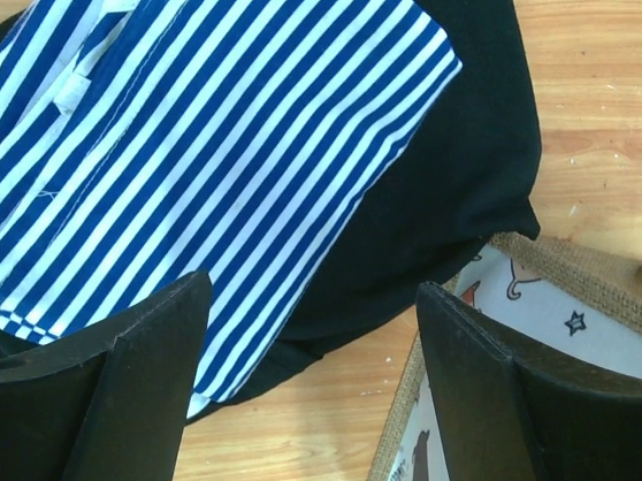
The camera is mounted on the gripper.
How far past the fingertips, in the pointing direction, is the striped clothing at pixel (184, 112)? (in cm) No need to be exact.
7 centimeters

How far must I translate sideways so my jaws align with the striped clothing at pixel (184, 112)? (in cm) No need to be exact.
5 centimeters left

